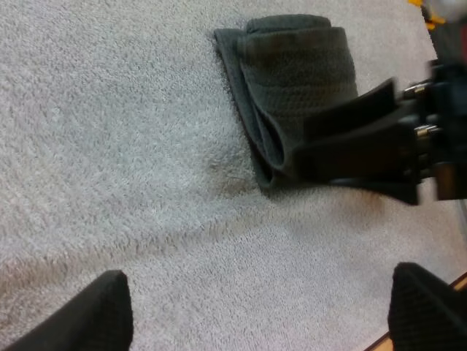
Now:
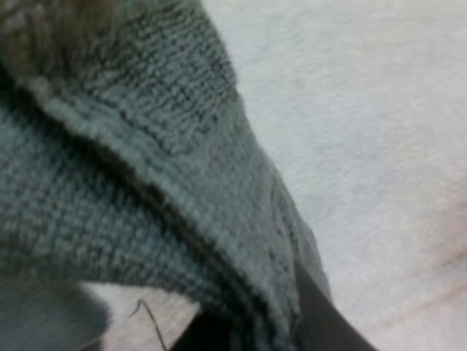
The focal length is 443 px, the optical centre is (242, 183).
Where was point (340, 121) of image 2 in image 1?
[147, 19]
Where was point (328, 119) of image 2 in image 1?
[132, 14]
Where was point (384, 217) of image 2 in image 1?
[206, 125]
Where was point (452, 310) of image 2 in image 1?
[293, 235]
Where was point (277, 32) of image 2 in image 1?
out of view
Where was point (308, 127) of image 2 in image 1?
[107, 15]
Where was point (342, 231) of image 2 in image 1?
[155, 128]
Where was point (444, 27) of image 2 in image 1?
out of view
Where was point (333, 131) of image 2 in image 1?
[138, 26]
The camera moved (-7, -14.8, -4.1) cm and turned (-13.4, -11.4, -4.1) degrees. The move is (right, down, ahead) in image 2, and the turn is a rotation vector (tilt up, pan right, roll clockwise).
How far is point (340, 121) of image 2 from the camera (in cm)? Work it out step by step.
Same point in image 1: (147, 19)
Lens distortion: small
With the camera's turn undone = (147, 19) rotated by (13.4, 11.4, 4.1) degrees = (248, -112)
Shift in y = -112 - 121 = -233 px
Pixels from centre = -112 - 183 = -295 px
Depth = (focal length * move down - pixels from centre * move ahead) / shift = (443 * (-14.8) - (-295) * (-4.1)) / (-233) = (-6556.4 - 1209.5) / (-233) = -7765.9 / (-233) = 33.3 cm
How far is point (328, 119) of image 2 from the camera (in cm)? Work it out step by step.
Same point in image 1: (132, 14)
Lens distortion: small
With the camera's turn undone = (132, 14) rotated by (13.4, 11.4, 4.1) degrees = (232, -117)
Shift in y = -117 - 119 = -236 px
Pixels from centre = -117 - 183 = -300 px
Depth = (focal length * move down - pixels from centre * move ahead) / shift = (443 * (-14.8) - (-300) * (-4.1)) / (-236) = (-6556.4 - 1230) / (-236) = -7786.4 / (-236) = 33.0 cm
